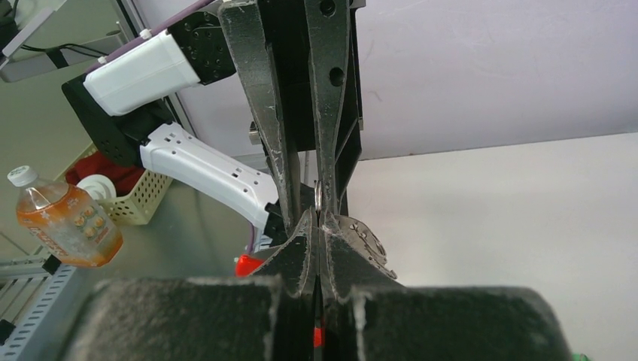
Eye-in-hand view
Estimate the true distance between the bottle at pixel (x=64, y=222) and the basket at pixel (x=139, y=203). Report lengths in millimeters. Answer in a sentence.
A string stretched from the bottle at pixel (x=64, y=222) to the basket at pixel (x=139, y=203) would measure 130 millimeters.
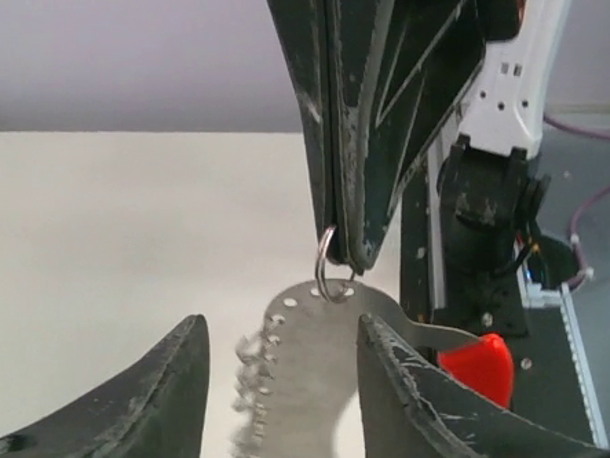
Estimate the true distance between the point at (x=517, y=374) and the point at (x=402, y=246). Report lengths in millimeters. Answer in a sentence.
A string stretched from the point at (x=517, y=374) to the point at (x=402, y=246) would measure 193 millimeters.
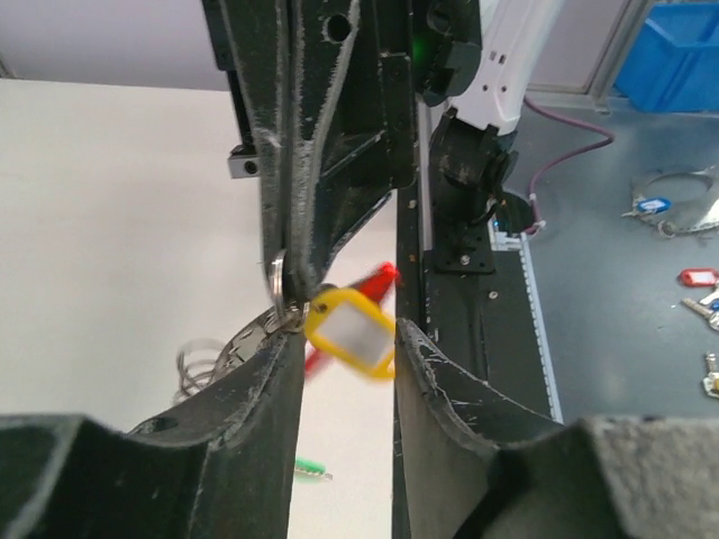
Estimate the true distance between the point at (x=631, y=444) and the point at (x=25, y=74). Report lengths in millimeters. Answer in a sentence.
A string stretched from the point at (x=631, y=444) to the point at (x=25, y=74) would measure 1060 millimeters.
